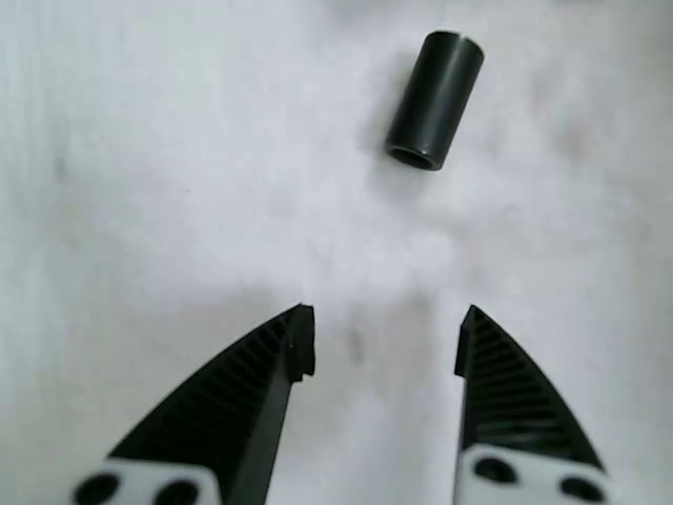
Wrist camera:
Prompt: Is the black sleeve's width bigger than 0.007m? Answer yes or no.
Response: Yes.

